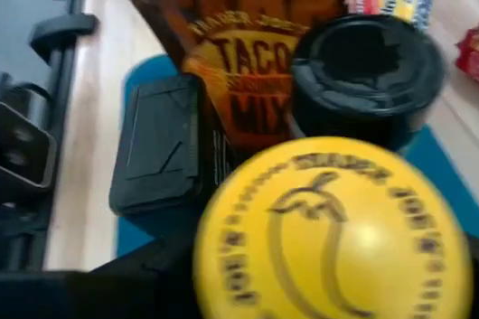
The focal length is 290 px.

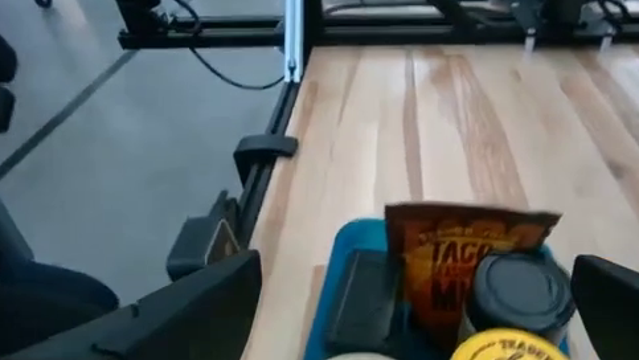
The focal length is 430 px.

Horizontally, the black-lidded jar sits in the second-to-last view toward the right.
